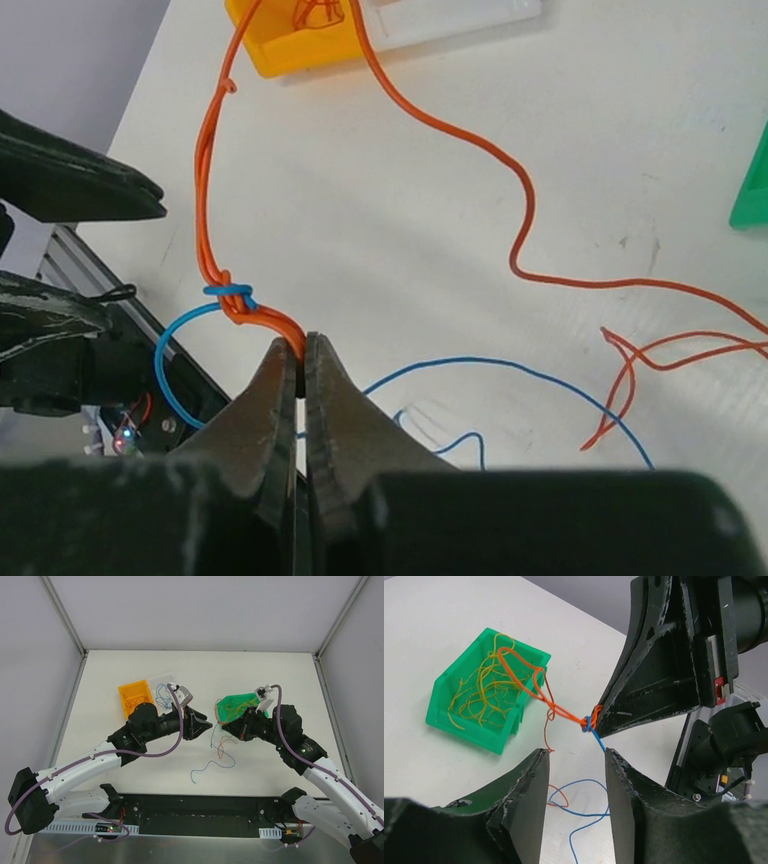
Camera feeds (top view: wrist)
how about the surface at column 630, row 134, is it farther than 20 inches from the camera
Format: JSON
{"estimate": false}
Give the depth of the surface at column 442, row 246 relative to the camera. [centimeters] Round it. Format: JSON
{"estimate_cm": 40}
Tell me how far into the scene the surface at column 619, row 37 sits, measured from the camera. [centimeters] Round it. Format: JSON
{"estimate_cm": 36}
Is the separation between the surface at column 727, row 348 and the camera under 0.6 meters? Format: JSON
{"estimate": true}
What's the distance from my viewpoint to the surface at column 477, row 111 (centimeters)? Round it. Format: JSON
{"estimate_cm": 40}
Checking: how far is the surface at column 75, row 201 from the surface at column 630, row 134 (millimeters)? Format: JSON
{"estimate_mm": 288}
